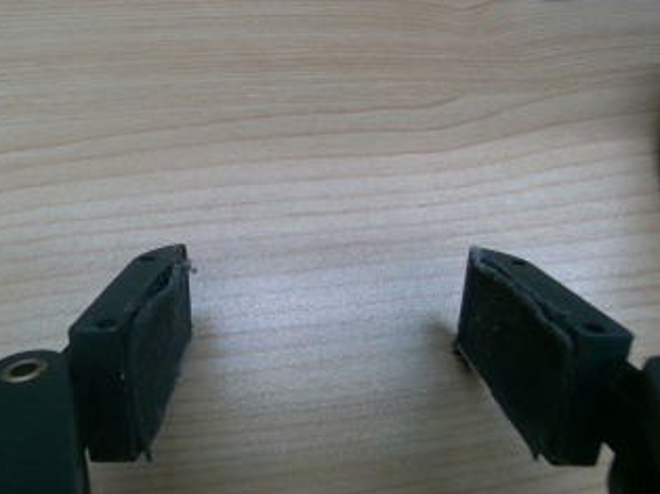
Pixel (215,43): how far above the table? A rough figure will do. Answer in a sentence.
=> Its height is 0mm.
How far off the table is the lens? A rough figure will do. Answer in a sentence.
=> It's 103mm up.
